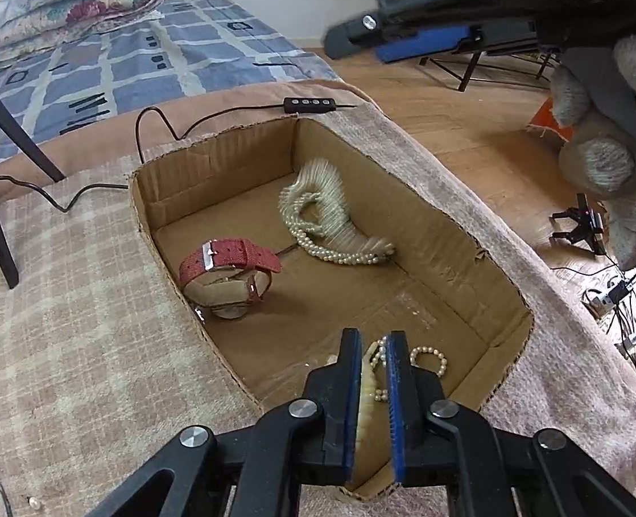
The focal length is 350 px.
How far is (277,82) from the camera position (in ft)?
1.550

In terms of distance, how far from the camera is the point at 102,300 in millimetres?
222

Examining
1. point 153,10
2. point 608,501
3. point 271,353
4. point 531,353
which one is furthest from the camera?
point 153,10

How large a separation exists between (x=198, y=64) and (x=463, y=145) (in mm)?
929

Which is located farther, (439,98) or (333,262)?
(439,98)

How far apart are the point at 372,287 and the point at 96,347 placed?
0.206 metres

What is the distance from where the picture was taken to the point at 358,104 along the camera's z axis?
46.4 cm

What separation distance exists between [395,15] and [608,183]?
0.289 ft

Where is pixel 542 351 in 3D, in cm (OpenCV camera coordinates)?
(18.4, 8.0, 24.1)

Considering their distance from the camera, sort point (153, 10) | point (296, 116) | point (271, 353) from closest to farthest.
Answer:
point (271, 353)
point (296, 116)
point (153, 10)

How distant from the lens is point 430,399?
8.2cm

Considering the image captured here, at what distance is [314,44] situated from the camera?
1508mm

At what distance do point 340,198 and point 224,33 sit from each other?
2.124ft

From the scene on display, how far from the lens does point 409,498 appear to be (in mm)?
167

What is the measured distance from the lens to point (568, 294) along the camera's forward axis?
11.00 inches

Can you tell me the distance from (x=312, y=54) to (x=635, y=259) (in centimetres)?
66.5

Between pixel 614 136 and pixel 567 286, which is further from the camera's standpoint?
pixel 567 286

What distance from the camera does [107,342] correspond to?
0.204 metres

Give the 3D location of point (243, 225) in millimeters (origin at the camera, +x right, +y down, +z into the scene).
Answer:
(-61, -26, 280)

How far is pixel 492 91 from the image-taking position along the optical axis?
1577 mm

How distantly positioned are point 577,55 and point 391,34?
0.076 m

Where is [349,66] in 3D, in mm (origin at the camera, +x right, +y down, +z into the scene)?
(114, -853, 1399)

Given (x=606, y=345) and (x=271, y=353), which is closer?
(x=271, y=353)
